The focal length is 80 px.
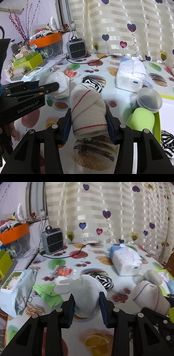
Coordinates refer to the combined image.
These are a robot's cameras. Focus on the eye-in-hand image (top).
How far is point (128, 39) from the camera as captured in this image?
42.8 centimetres

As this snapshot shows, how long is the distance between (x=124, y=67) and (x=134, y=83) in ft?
0.187

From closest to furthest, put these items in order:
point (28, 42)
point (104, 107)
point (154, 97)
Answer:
point (104, 107), point (154, 97), point (28, 42)

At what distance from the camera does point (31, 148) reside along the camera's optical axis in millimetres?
41

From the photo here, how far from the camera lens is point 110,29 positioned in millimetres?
411

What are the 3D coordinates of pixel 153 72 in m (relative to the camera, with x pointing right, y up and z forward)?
(0.340, 0.079, 0.313)

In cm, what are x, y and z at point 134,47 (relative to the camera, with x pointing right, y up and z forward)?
(32.3, 27.3, 44.5)

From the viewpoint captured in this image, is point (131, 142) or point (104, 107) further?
point (104, 107)

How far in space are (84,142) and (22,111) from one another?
13.8cm

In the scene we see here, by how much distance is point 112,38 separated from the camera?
44.6 cm

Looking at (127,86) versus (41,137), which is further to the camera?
(127,86)

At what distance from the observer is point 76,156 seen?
123mm

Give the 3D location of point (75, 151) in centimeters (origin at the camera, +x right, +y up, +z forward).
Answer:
(-2.4, -13.4, 13.3)

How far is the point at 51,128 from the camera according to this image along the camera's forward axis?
0.070 meters

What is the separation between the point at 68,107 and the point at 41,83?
10.6cm

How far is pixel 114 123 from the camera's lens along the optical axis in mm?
78

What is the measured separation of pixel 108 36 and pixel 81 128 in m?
0.533

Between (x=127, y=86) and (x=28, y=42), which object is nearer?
(x=127, y=86)

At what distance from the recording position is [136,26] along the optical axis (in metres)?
0.349

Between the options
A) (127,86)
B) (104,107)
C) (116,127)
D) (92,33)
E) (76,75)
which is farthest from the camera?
(92,33)

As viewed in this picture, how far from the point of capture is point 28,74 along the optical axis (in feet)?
0.977

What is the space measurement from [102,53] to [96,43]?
0.265ft

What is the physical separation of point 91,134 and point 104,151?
8.8cm
